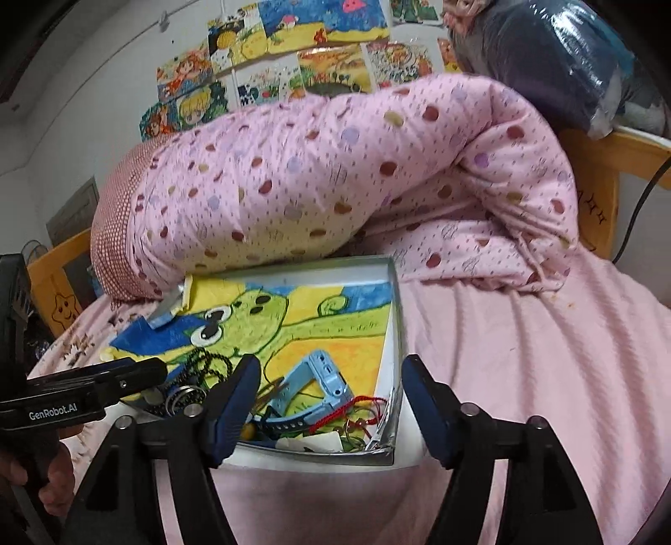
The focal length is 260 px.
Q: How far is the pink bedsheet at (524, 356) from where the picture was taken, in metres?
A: 0.169
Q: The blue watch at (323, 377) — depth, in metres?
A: 0.171
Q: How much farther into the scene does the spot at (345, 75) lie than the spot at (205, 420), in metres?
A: 0.666
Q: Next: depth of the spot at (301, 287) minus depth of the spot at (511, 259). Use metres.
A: 0.120
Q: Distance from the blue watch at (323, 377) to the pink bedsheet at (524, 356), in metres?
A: 0.170
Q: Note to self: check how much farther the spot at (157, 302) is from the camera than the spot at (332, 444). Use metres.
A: 0.301
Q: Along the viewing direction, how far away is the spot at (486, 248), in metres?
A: 0.261
